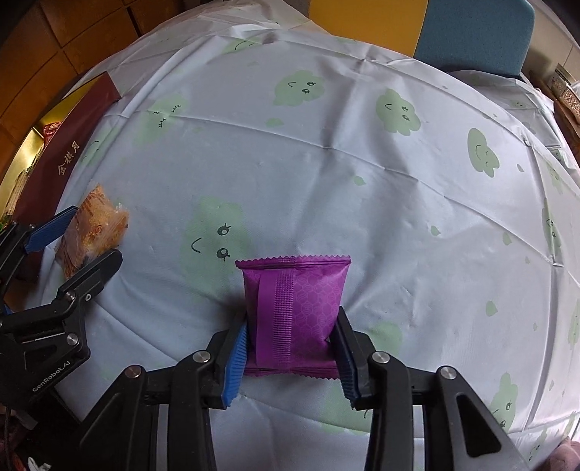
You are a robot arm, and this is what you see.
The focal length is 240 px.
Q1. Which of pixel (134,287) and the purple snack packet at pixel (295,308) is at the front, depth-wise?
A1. the purple snack packet at pixel (295,308)

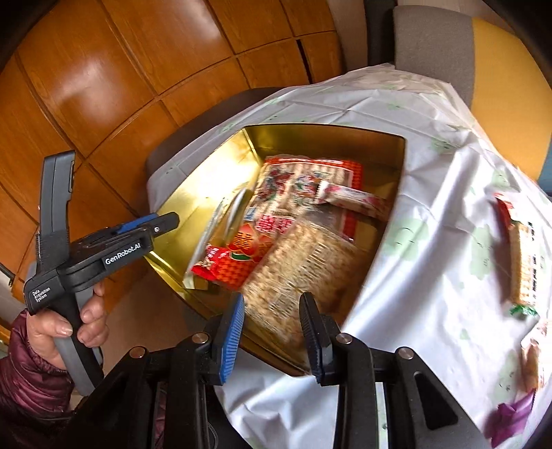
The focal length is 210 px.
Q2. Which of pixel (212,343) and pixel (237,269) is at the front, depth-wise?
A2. pixel (212,343)

